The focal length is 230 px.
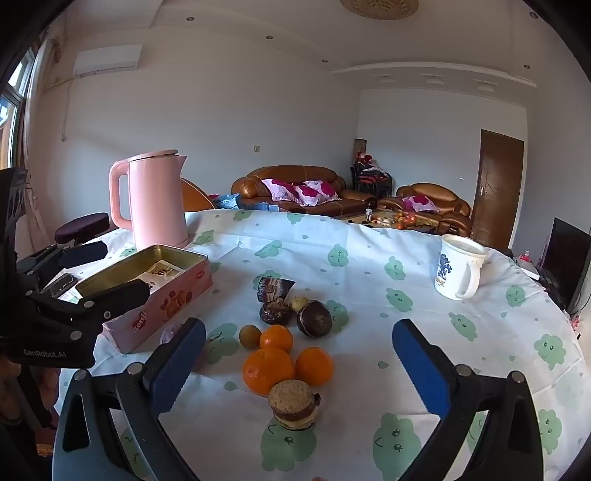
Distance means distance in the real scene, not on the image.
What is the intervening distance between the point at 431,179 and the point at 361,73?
2362 mm

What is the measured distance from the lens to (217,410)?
0.518 feet

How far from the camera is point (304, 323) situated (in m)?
0.251

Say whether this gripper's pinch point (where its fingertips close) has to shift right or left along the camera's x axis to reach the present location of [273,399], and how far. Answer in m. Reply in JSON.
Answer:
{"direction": "left", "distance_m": 0.020}

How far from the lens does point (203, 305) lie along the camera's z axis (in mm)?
300

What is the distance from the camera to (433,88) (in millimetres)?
2812

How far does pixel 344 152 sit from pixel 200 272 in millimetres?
4466

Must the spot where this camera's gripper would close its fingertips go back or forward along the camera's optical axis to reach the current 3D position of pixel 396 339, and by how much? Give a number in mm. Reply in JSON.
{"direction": "back", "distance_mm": 24}

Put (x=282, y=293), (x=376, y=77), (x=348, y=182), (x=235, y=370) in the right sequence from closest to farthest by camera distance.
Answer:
(x=235, y=370) → (x=282, y=293) → (x=376, y=77) → (x=348, y=182)

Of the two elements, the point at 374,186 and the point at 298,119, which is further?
the point at 374,186

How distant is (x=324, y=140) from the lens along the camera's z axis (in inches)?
145.27

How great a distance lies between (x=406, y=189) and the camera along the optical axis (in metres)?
3.595

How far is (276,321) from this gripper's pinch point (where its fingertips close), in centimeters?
14.6

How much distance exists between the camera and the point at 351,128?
4088 mm

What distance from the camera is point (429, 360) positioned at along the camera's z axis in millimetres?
72

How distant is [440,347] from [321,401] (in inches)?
6.76

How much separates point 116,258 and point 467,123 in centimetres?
471.9

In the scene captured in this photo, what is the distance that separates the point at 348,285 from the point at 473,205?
4137mm

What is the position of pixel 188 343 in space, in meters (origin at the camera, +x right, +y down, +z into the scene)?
(-0.050, 0.040, 0.089)

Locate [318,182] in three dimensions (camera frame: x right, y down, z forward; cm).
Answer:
(29.3, -104.4, 317.7)

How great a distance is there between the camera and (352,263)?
0.451 meters

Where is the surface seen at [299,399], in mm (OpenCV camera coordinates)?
(1, 109, 146)

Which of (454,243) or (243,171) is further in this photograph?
(243,171)

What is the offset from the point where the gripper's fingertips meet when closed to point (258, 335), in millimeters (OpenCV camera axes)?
(-44, 52, 106)

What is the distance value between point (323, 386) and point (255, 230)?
39.9cm

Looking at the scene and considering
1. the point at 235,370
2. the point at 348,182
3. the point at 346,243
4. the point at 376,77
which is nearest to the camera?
the point at 235,370

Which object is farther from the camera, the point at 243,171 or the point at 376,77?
the point at 376,77
